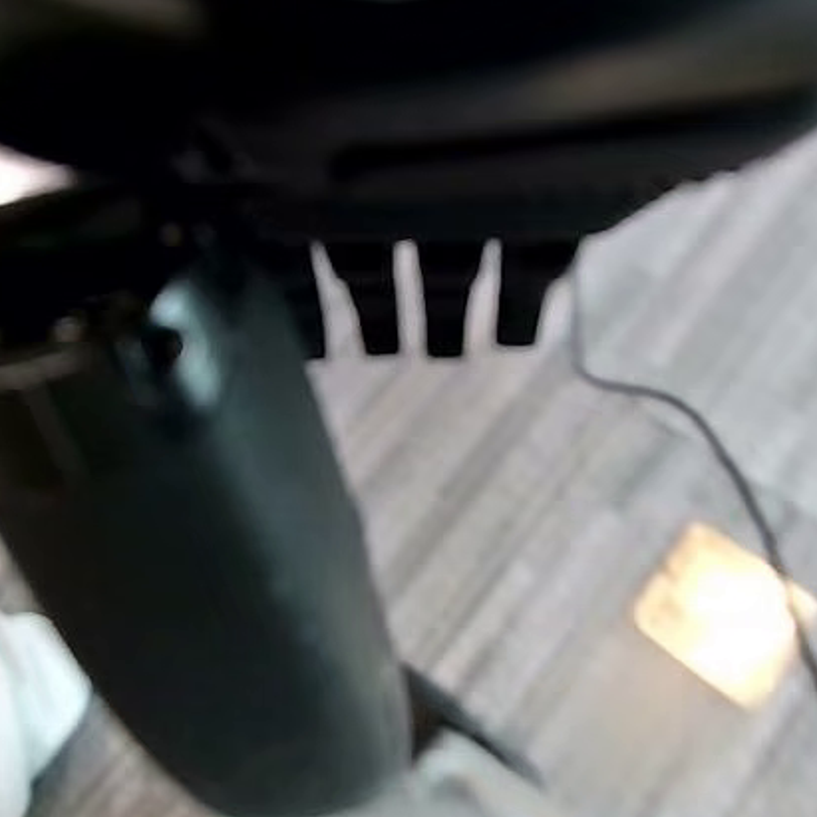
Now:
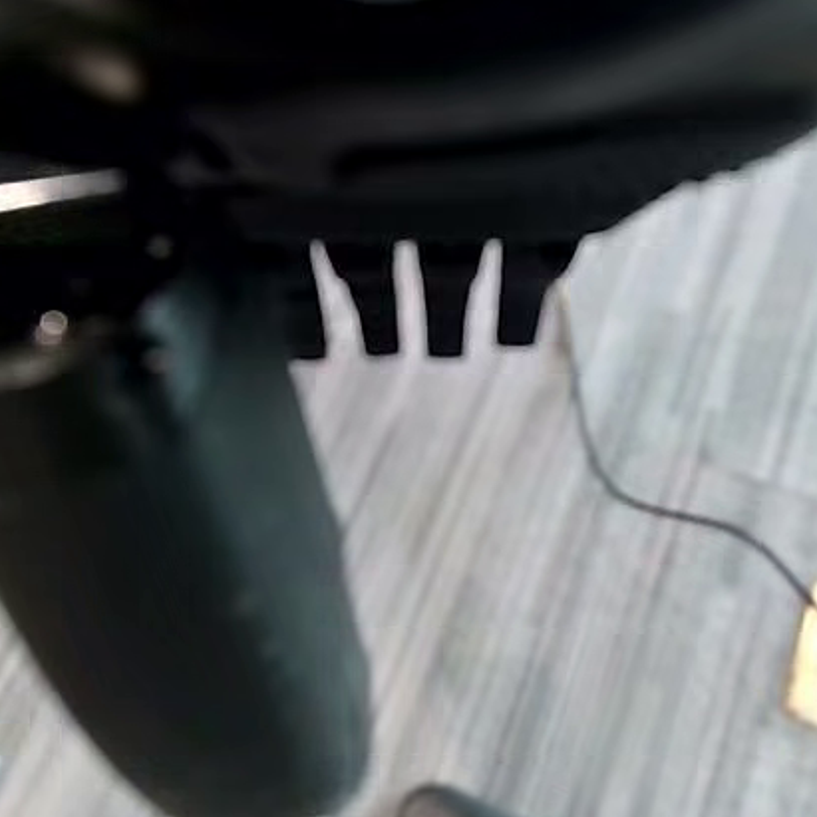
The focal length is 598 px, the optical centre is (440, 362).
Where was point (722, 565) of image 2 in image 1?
[617, 491]
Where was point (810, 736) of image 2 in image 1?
[646, 648]
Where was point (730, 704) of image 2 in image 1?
[585, 605]
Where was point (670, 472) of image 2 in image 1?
[598, 406]
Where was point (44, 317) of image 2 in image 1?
on the gripper
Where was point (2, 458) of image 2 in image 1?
on the gripper
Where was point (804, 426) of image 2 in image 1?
[730, 395]
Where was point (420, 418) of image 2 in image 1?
hidden
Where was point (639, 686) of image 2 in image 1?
[511, 570]
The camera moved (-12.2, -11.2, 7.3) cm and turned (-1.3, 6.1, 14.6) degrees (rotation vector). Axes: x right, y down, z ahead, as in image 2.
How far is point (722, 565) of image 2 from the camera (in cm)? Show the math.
Same point in image 1: (617, 491)
Lens distortion: small
With the camera's turn undone = (617, 491) rotated by (1.3, -6.1, -14.6) degrees = (574, 434)
Shift in x = 574 - 722 = -148 px
Pixels from centre = 574 - 440 = 134 px
Depth = (focal length * move right - pixels from centre * move ahead) / shift = (598 * (-12.2) - 134 * 7.3) / (-148) = (-7295.6 - 978.2) / (-148) = -8273.8 / (-148) = 55.9 cm
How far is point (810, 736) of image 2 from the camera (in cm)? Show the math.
Same point in image 1: (646, 648)
Lens distortion: small
With the camera's turn undone = (646, 648) rotated by (1.3, -6.1, -14.6) degrees = (636, 572)
Shift in x = 636 - 810 = -174 px
Pixels from centre = 636 - 440 = 196 px
Depth = (focal length * move right - pixels from centre * move ahead) / shift = (598 * (-12.2) - 196 * 7.3) / (-174) = (-7295.6 - 1430.8) / (-174) = -8726.4 / (-174) = 50.2 cm
